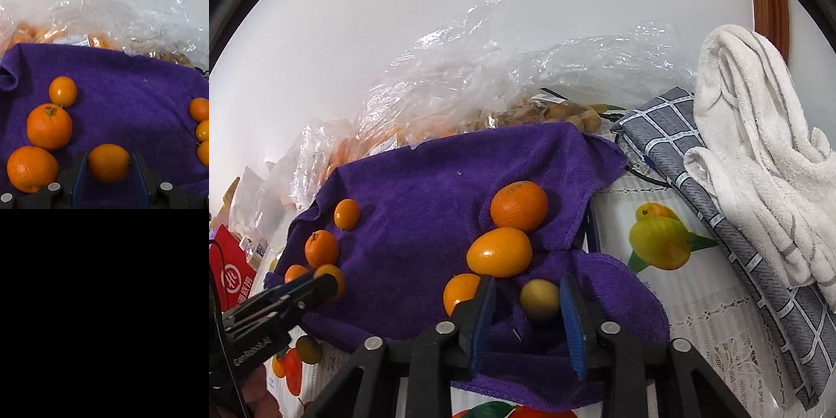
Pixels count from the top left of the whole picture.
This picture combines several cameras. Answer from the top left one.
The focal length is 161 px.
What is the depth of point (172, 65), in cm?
25.6
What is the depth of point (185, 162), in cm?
16.8
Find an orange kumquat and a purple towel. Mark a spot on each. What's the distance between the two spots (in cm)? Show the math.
Orange kumquat: pixel (109, 162), depth: about 11.7 cm
Purple towel: pixel (125, 96), depth: about 21.8 cm
Gap across the image: about 6.5 cm
Depth gap = 21.8 - 11.7 = 10.1 cm
Distance = sqrt(gap across the image^2 + depth gap^2) = sqrt(6.5^2 + 10.1^2) = 12.0 cm
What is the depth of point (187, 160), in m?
0.171
